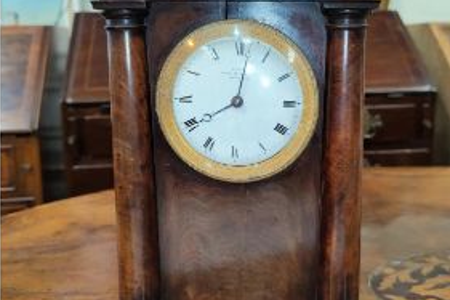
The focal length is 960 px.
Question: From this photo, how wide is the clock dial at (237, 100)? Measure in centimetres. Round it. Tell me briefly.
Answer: 14 cm, roughly.

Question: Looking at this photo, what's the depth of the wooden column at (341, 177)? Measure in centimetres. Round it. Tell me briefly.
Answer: Looks like 82 cm.

